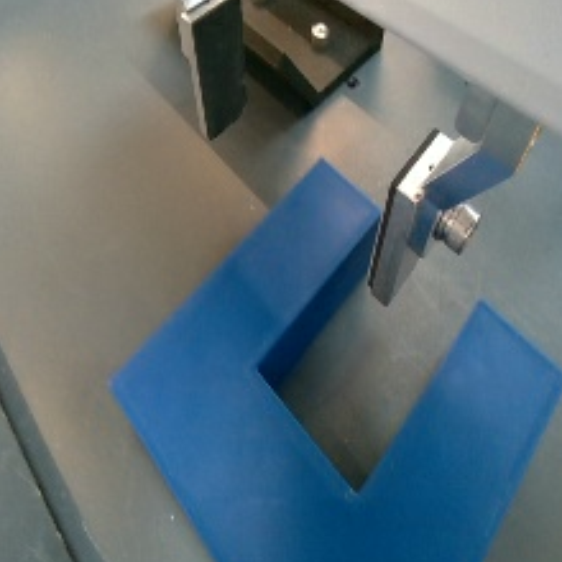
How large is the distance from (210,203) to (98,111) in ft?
0.279

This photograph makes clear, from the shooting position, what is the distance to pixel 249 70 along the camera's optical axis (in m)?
0.229

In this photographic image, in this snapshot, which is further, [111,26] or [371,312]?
[111,26]

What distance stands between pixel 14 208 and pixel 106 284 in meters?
0.063

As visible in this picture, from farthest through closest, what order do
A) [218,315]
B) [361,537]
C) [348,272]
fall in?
[348,272], [218,315], [361,537]

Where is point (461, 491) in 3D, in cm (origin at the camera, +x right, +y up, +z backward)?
(4.8, -4.3, -10.8)

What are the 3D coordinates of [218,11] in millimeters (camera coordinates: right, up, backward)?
(-23, 76, -147)

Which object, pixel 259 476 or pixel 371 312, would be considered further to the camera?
pixel 371 312

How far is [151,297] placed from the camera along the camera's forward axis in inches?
6.61

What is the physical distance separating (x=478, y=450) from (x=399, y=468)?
0.076ft

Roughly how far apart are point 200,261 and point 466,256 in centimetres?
11.7

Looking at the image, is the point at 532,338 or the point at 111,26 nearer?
the point at 532,338

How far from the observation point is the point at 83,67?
23.2cm

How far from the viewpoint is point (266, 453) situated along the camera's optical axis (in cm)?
11.3

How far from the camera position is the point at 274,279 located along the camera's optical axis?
5.35 inches

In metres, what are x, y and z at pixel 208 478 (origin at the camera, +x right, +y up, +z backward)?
(-0.020, -0.041, -0.110)

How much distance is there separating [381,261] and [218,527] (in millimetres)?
76

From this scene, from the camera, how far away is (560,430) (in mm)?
144

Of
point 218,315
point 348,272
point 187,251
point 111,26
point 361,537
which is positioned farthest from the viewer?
point 111,26

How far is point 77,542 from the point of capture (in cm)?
13.1

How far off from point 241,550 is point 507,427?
0.258 ft

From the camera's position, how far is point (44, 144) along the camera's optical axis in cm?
20.7

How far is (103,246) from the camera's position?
179mm
